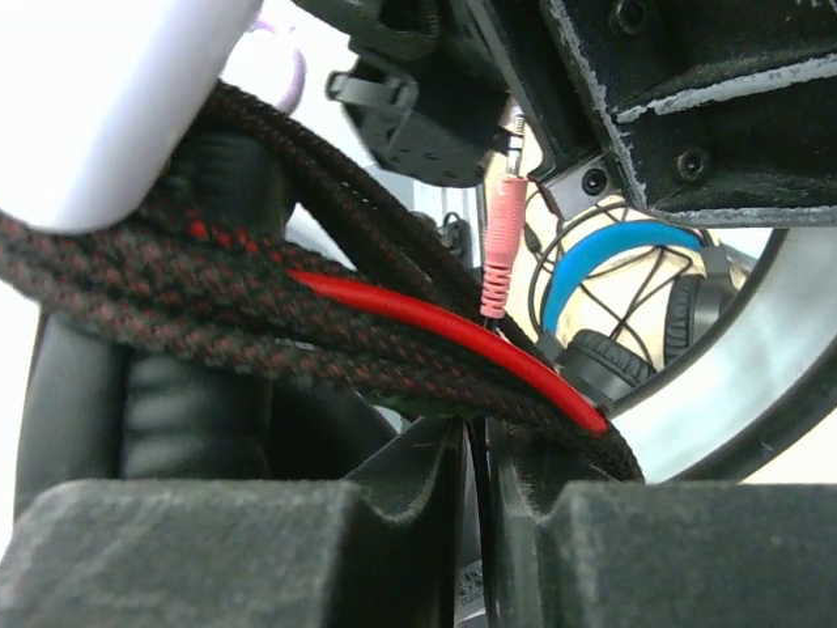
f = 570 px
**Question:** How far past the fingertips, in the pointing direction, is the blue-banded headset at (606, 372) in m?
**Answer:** 0.166

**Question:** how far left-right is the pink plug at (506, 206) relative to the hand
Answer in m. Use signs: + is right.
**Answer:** +0.006

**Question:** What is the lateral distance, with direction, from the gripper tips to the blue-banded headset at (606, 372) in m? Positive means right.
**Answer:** +0.097

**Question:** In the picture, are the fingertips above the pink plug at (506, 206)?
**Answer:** no

